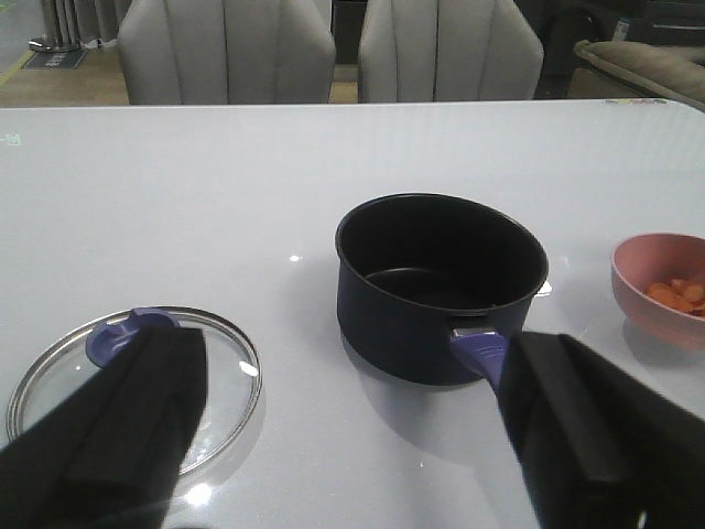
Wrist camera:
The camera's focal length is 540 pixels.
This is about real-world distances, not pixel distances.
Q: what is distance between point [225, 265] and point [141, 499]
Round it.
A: Just about 47 cm.
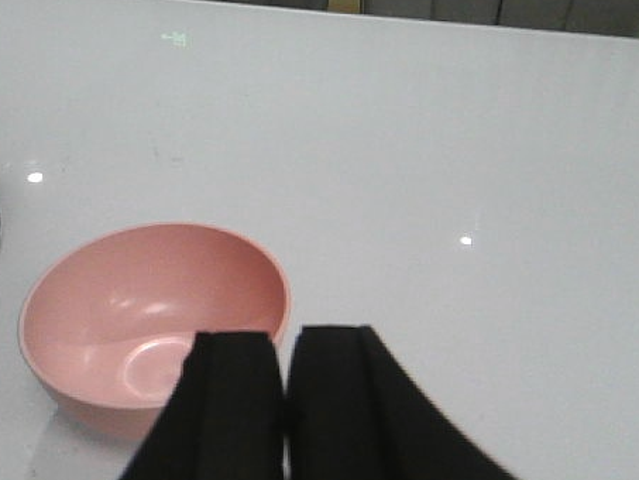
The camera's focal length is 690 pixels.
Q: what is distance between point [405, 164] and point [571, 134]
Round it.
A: Just about 16 cm.
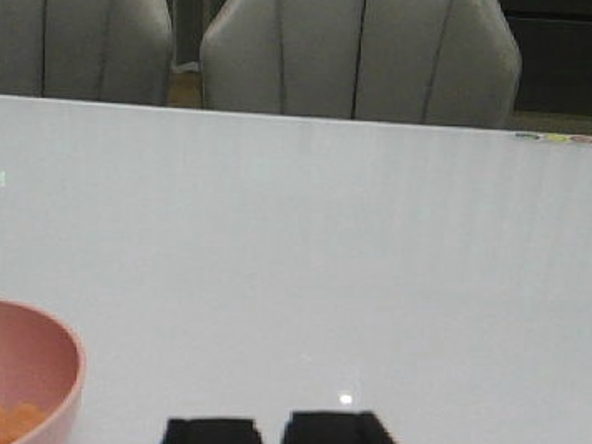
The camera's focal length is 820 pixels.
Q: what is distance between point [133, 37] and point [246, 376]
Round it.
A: Just about 89 cm.
